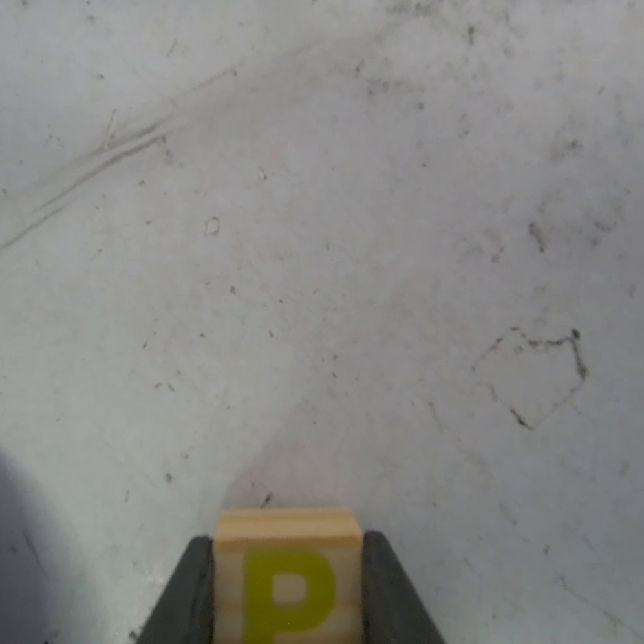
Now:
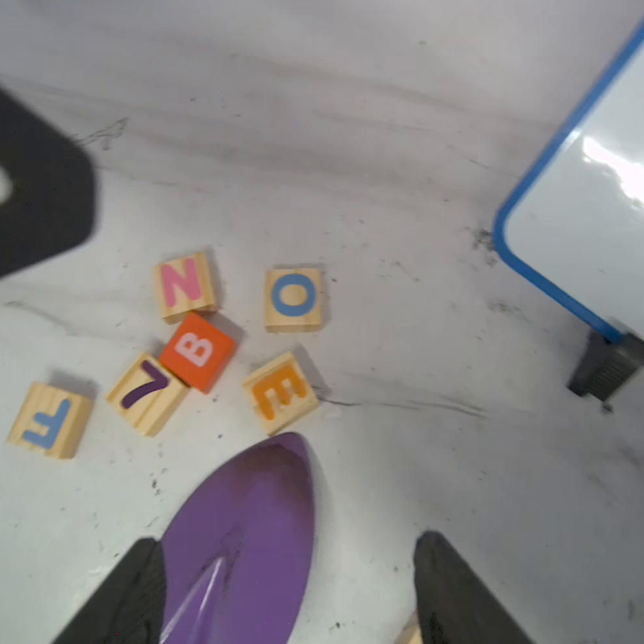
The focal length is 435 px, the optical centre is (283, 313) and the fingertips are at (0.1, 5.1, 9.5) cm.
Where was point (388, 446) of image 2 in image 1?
[52, 302]
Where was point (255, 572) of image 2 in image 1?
out of view
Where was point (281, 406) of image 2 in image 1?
out of view
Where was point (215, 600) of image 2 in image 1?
out of view
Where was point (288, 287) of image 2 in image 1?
out of view
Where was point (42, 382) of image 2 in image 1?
out of view
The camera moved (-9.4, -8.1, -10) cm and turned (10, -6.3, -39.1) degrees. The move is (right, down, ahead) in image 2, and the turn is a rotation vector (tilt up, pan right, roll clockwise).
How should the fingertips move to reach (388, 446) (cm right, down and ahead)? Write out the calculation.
Match in image 1: (52, 302)
Lens distortion: small
With the camera's turn undone = (52, 302) rotated by (-10, 6.3, 39.1) degrees = (140, 252)
Disparity in x = 140 - 388 = -248 px
Pixels from centre = 140 - 283 = -143 px
Depth = (focal length * move right - pixels from centre * move ahead) / disparity = (435 * (-9.4) - (-143) * (-10)) / (-248) = (-4089 - 1430) / (-248) = -5519 / (-248) = 22.3 cm
Right of the camera ≈ 5.4 cm
Down from the camera ≈ 6.4 cm
From the fingertips = (right, down, depth) - fingertips = (5.4, 6.4, 22.3) - (0.1, 5.1, 9.5) = (5.3, 1.3, 12.8) cm
Would the fingertips close on that exact spot? no
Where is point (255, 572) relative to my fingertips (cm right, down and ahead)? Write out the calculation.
Match in image 1: out of view, so can't triangulate
Estimated depth ≈ 18.3 cm
Right of the camera ≈ -1.2 cm
Down from the camera ≈ 10.2 cm
From the fingertips = (right, down, depth) - fingertips = (-1.2, 10.2, 18.3) - (0.1, 5.1, 9.5) = (-1.3, 5.1, 8.8) cm
Would the fingertips close on that exact spot? no
